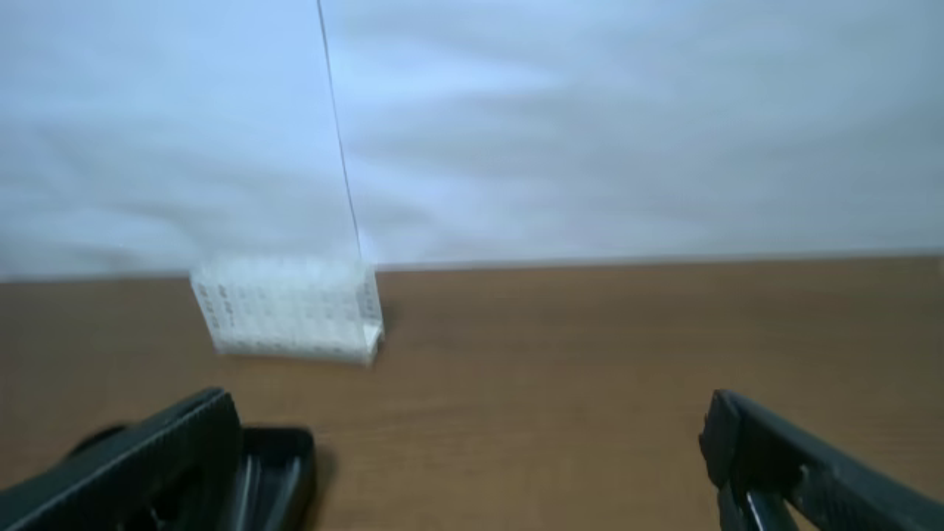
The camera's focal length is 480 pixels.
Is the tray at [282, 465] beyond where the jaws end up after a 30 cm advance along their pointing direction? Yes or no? No
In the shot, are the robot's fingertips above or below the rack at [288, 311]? Below
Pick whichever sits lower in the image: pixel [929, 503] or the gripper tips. Pixel [929, 503]
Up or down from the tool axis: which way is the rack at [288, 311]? Down
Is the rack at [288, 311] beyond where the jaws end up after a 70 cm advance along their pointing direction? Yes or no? No
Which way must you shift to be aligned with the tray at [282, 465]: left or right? Left
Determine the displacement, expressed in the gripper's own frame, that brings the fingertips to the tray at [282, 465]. Left by 14.7 cm / down by 23.2 cm / forward by 17.7 cm
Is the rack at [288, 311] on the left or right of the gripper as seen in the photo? Left
